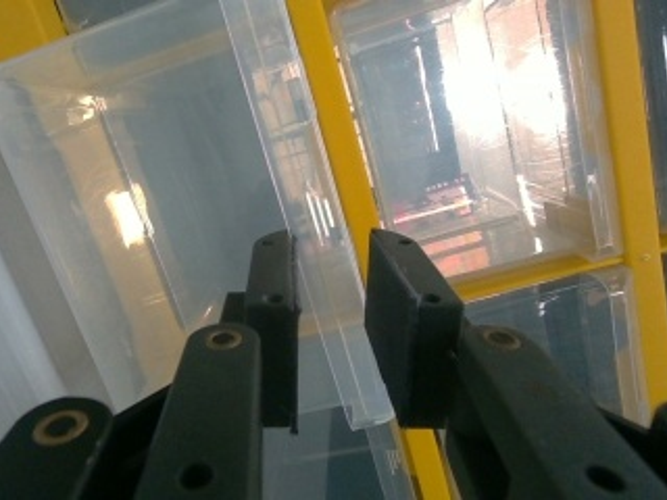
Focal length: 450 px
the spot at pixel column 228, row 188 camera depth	176 mm.
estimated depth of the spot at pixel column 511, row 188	184 mm.
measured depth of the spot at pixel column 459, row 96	177 mm.
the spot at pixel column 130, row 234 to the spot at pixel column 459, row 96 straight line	139 mm.
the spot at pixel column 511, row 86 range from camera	175 mm.
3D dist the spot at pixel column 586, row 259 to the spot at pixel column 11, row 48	226 mm.
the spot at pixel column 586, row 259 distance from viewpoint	180 mm.
